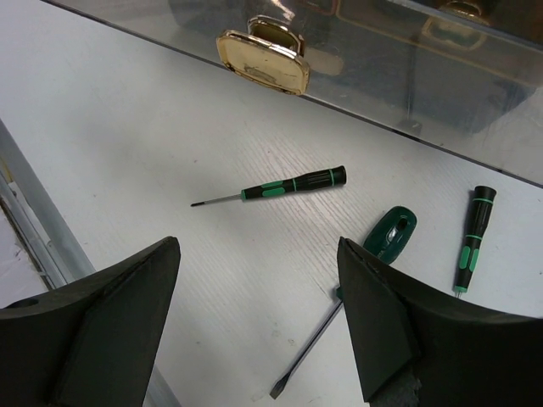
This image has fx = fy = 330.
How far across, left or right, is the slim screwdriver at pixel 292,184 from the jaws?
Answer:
2.4 cm right
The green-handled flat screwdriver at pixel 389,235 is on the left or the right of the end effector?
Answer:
right
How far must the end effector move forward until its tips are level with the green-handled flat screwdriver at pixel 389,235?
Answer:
7.9 cm
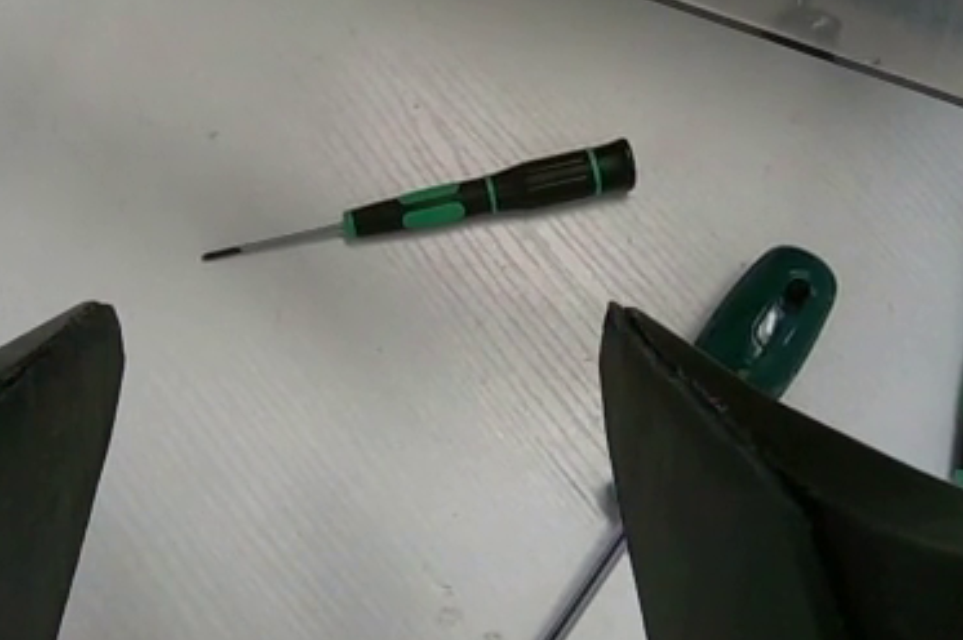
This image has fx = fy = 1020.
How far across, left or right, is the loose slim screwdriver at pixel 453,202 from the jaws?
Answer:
2.3 cm right
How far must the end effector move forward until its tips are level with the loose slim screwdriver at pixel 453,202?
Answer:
13.4 cm
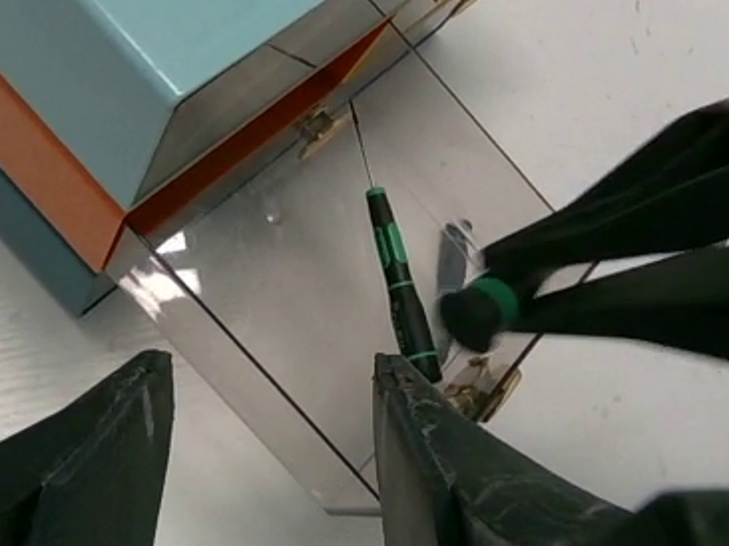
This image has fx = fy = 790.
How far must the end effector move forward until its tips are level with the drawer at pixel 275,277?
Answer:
20.8 cm
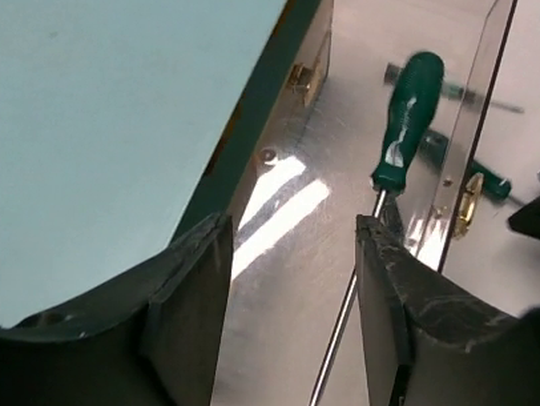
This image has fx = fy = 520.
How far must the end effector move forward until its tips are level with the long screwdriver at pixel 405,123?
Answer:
15.0 cm
